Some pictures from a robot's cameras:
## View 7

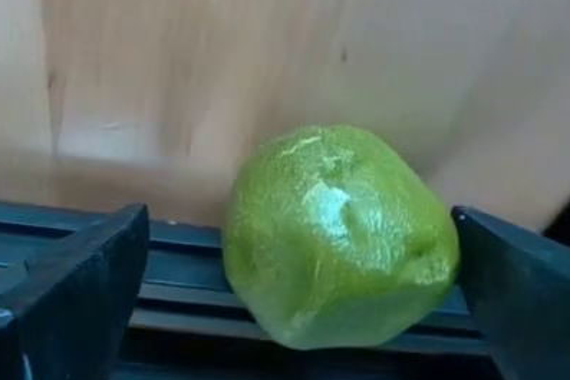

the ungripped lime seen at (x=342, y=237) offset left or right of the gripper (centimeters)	right by 0.9
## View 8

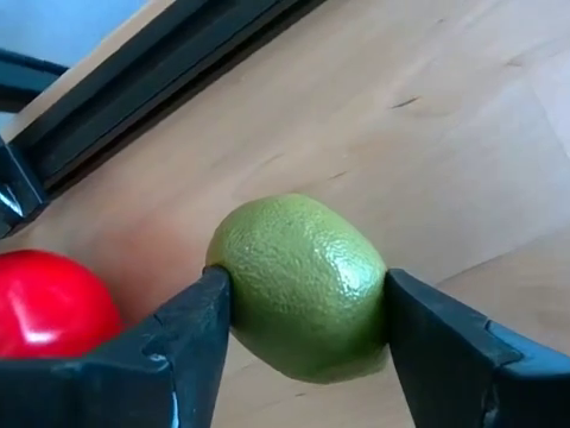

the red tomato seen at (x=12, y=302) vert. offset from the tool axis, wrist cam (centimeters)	down by 0.7
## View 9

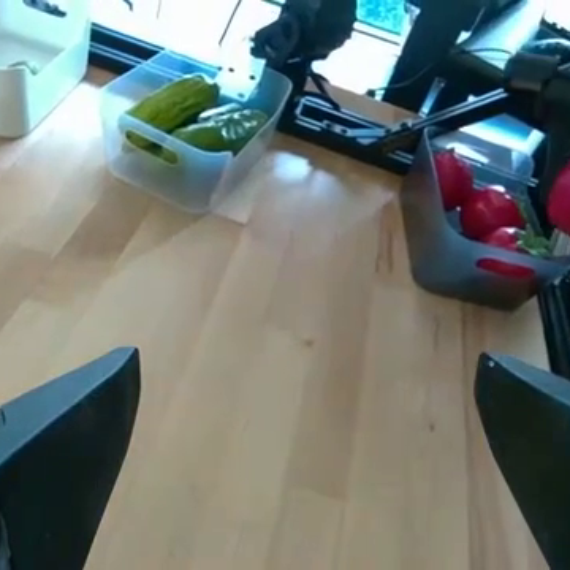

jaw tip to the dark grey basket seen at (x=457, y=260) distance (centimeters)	42.2
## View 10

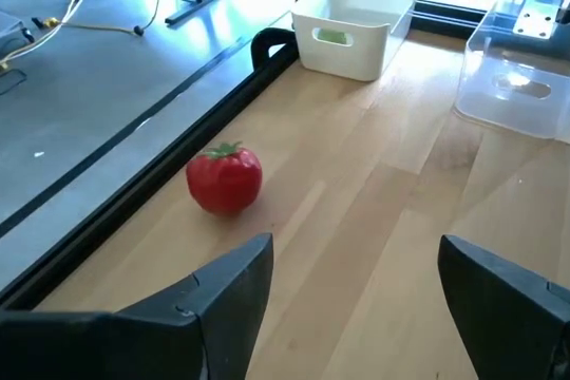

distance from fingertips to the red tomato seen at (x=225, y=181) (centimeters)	20.9
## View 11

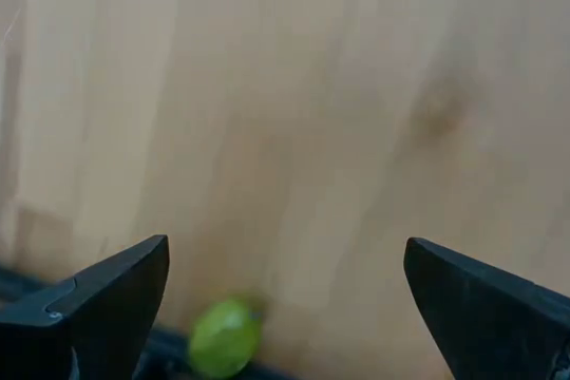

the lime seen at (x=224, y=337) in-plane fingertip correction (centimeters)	left by 2.3 and down by 10.5
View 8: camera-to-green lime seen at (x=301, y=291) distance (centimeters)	9.5
